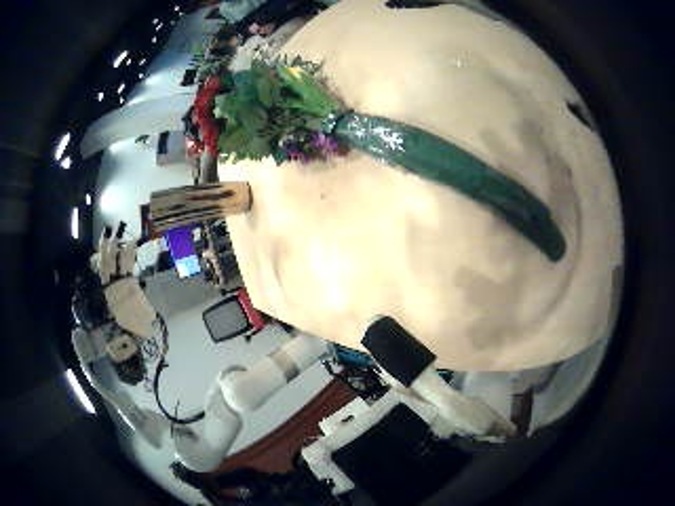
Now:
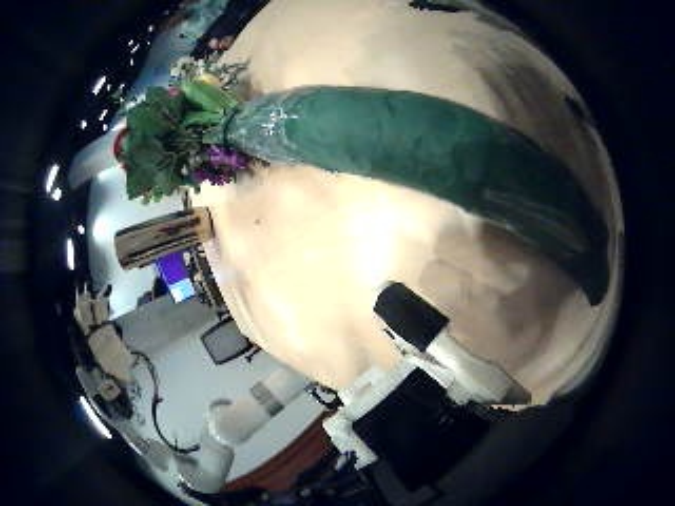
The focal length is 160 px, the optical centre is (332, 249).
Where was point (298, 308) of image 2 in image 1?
[347, 267]
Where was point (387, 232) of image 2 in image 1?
[429, 210]
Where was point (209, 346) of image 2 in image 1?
[210, 323]
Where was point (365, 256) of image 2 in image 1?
[414, 223]
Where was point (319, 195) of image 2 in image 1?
[388, 183]
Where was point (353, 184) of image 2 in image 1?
[413, 181]
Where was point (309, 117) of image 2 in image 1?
[413, 146]
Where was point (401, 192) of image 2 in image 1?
[440, 190]
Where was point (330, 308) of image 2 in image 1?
[379, 263]
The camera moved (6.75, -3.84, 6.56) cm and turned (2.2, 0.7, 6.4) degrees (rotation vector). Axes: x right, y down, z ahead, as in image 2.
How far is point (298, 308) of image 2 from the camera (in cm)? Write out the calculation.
Same point in image 1: (347, 267)
Lens distortion: small
Without the rotation = (347, 267) rotated by (-2.2, -0.7, -6.4) degrees = (347, 272)
Parallax in x = 347 - 298 = 49 px
Pixels from centre = 347 - 332 = 15 px
Depth = (focal length · move right - pixels from centre · move ahead) / parallax = (160 · 6.75 - 15 · 6.56) / 49 = (1080 - 98.4) / 49 = 981.6 / 49 = 20.0 cm
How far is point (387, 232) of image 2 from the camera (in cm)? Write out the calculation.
Same point in image 1: (429, 210)
Lens distortion: too large to triangulate
Depth by eye ≈ 9.6 cm
